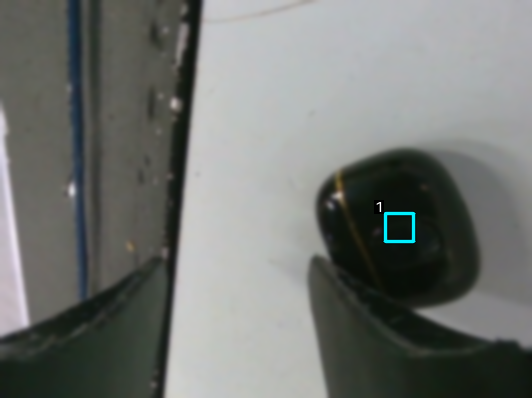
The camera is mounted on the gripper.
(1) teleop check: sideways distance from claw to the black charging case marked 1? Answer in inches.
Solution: 1.9in right
